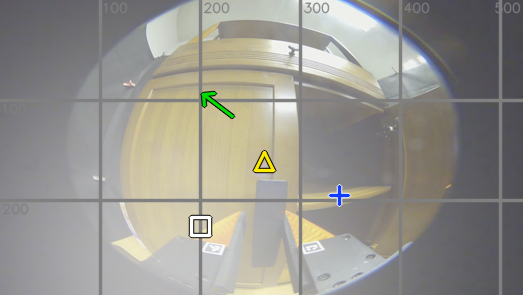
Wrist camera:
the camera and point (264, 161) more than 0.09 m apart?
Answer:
Yep
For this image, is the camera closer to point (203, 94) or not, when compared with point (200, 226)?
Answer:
Nope
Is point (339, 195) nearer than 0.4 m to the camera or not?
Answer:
Yep
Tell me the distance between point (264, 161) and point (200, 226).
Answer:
0.128 m
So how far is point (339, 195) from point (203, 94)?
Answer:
0.280 m
